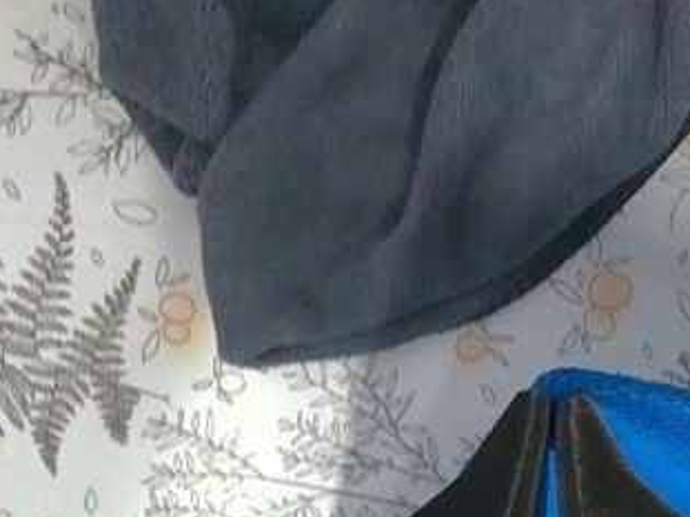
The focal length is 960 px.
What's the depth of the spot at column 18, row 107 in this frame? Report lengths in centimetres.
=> 26.0 cm.
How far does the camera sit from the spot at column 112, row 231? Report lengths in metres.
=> It's roughly 0.264 m from the lens.
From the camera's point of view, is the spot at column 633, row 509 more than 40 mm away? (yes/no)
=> yes
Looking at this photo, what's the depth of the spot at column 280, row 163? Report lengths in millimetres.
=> I'd say 228 mm.
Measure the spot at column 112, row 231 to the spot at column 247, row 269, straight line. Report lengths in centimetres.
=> Looks like 4.8 cm.
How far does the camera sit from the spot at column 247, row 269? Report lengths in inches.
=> Approximately 9.2 in.
